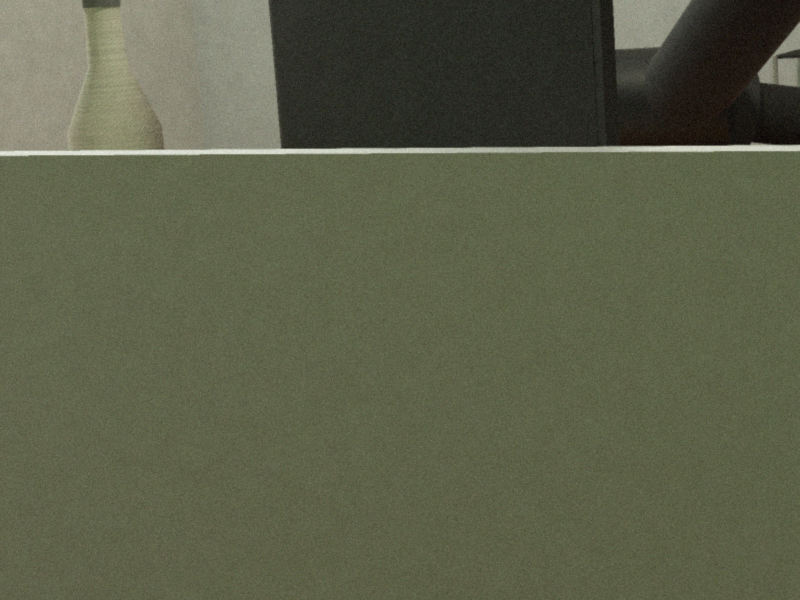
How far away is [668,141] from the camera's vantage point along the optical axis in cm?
153.8

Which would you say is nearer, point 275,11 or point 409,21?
point 409,21

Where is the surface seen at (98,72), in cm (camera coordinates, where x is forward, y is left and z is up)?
(130.8, 23.9, 18.0)

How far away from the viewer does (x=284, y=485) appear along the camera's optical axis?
0.915 m

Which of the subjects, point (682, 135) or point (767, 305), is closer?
point (767, 305)

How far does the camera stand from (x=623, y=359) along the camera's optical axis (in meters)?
0.787

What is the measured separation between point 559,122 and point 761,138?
69.2cm

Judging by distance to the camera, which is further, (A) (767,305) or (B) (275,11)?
(B) (275,11)

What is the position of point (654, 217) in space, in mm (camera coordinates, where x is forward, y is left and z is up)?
(764, -118, 38)

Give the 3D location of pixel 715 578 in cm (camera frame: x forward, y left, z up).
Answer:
(78.5, -15.0, -13.3)

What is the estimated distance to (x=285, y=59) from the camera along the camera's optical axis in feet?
4.606

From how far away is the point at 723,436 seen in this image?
0.768m

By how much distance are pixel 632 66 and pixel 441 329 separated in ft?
2.518

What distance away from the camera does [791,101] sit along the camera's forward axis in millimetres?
1556

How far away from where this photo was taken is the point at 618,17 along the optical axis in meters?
4.245

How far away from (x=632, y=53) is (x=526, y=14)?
63.2 cm

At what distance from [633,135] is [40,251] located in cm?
72.3

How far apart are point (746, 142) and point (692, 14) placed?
0.202 metres

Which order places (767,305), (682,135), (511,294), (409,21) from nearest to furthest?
(767,305)
(511,294)
(409,21)
(682,135)

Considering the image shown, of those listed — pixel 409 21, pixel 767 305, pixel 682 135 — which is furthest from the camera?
pixel 682 135

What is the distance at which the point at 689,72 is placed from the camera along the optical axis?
143.6 cm

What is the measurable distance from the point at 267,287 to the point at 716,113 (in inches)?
28.43

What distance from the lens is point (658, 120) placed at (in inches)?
60.19
